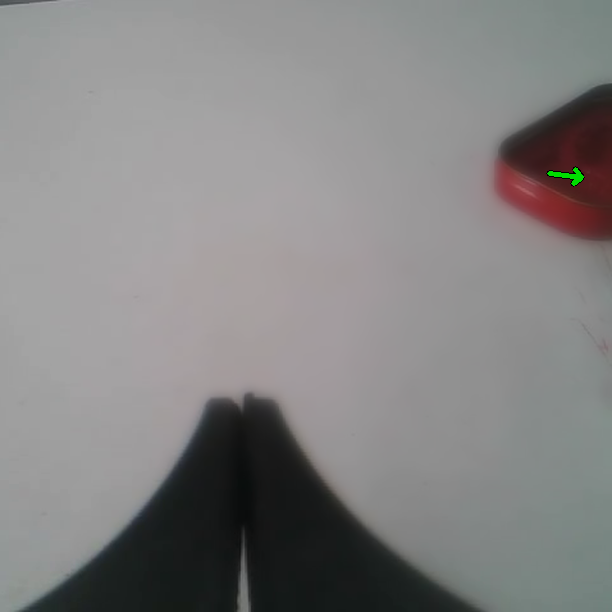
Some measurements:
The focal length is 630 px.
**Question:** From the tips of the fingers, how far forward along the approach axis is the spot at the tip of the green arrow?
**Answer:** 25.0 cm

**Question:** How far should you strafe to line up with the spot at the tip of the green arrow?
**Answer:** 19.3 cm to the right

